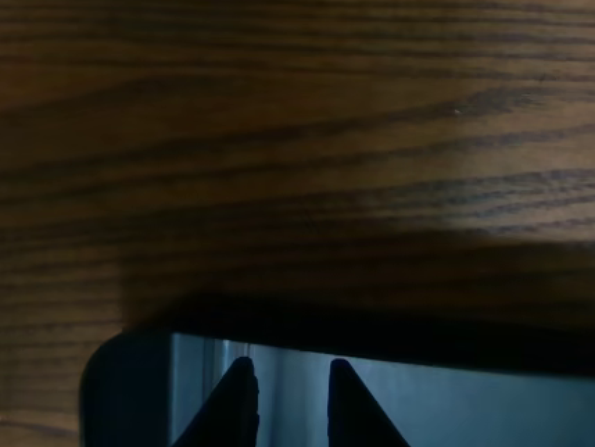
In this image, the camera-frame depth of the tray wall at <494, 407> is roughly fifteen centimetres.
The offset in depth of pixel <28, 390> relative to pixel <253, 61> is three centimetres.
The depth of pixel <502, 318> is fifteen centimetres.
